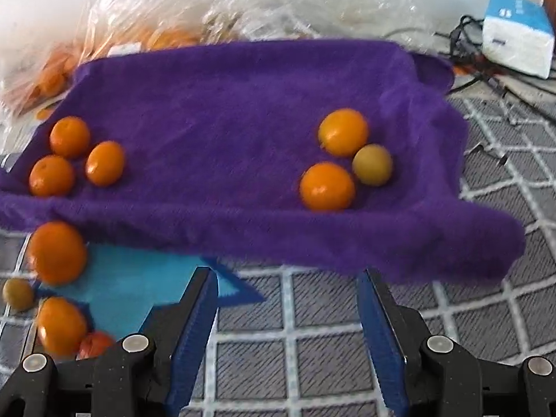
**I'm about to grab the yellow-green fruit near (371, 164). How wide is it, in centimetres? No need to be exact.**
3 centimetres.

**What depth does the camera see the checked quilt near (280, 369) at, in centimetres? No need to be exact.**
16 centimetres.

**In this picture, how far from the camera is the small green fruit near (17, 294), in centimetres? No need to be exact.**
18 centimetres.

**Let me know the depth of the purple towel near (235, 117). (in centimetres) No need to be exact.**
29 centimetres.

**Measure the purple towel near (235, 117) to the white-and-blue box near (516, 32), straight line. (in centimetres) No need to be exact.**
32 centimetres.

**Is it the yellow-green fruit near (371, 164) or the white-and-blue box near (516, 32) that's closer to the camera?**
The yellow-green fruit.

